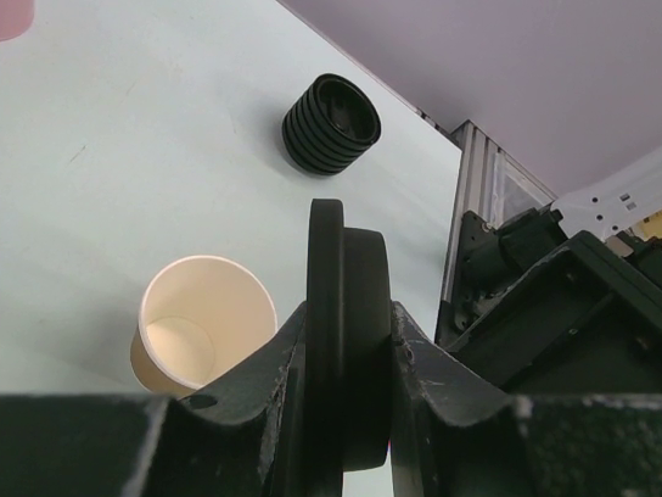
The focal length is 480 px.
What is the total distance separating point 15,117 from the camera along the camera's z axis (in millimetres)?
387

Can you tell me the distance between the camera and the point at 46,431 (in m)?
0.034

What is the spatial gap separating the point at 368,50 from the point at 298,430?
740mm

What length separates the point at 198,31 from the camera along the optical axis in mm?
543

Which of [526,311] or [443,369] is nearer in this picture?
[443,369]

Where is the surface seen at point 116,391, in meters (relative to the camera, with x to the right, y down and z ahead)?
(-0.149, 0.100, 0.336)

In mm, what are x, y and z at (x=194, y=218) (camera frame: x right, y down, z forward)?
(-122, -26, 432)

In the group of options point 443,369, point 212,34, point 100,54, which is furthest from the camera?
point 212,34

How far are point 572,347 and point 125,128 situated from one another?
0.411 m

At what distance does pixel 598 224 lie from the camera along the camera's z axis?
466 millimetres

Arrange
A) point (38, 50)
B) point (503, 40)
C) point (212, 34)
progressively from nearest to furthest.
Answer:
point (38, 50) < point (212, 34) < point (503, 40)

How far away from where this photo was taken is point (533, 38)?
0.671 metres

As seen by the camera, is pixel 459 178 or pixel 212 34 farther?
pixel 459 178

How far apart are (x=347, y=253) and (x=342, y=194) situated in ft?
1.394

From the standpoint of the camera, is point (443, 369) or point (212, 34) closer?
point (443, 369)

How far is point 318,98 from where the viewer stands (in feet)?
1.574

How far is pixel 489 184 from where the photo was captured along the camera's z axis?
74.2 centimetres

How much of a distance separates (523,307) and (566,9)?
62.9cm

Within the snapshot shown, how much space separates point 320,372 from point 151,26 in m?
0.511

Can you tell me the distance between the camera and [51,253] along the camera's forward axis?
13.98 inches

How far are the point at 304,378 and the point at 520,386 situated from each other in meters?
0.093

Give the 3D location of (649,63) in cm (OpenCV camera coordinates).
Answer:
(45.7, -26.5, 65.6)

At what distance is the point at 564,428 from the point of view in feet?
0.105
